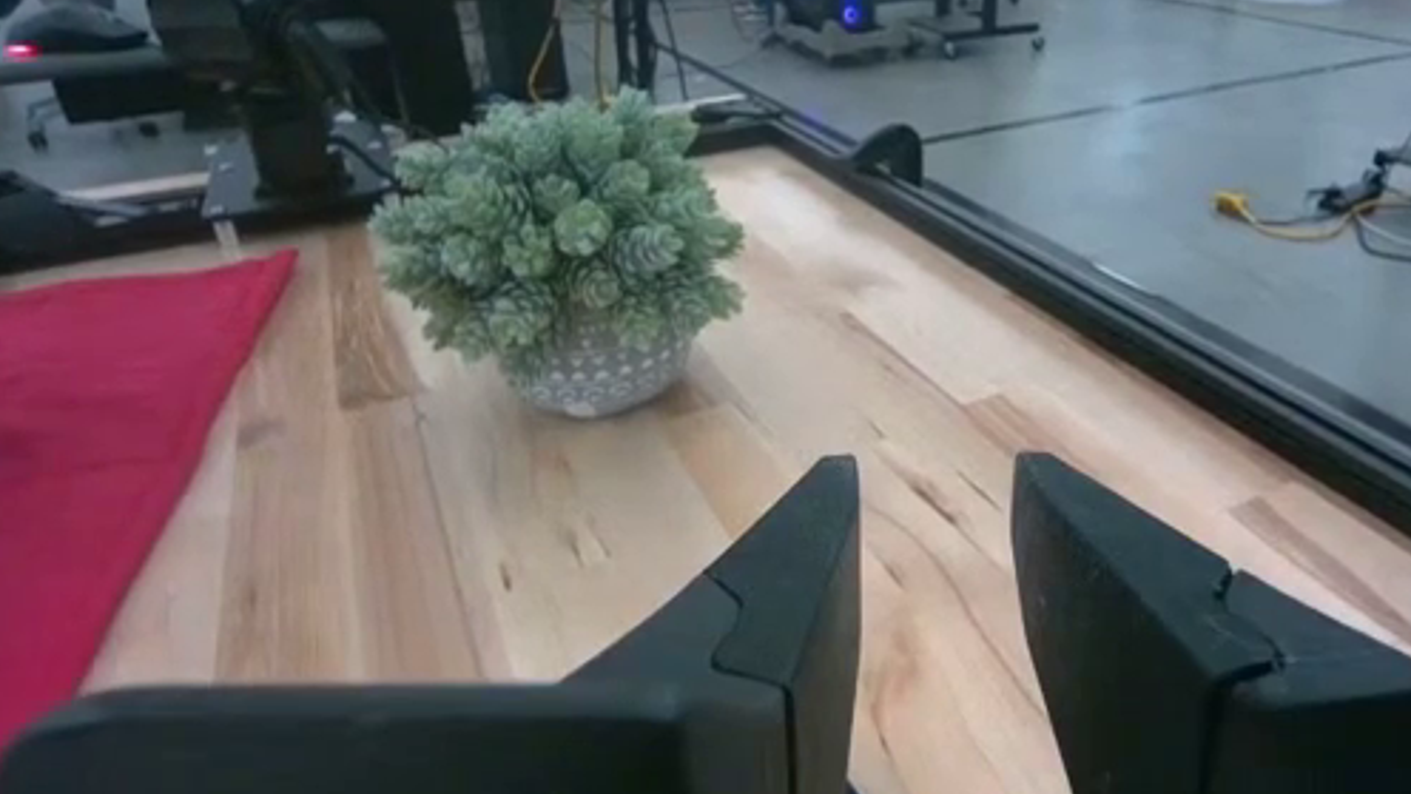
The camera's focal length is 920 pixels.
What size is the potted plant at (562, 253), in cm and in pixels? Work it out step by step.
Physical size ≈ 14.0 cm
Opposite edges: (498, 107), (631, 406)
Size in the image = √((631 - 498)² + (406 - 107)²) = 327 px
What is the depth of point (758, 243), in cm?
61.3
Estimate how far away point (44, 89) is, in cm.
224.5
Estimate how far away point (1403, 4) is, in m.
5.219
